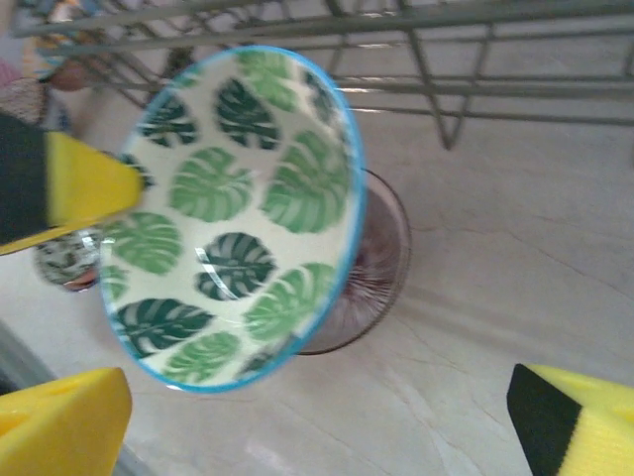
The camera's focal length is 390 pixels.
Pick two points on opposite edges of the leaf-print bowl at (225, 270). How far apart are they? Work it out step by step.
Actual span ≈ 11.7 cm
Edges: (196, 391), (275, 48)
Span in the image = √((275 - 196)² + (391 - 48)²) = 352 px
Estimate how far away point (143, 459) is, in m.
0.291
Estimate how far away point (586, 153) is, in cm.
22.4
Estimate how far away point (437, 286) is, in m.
0.238
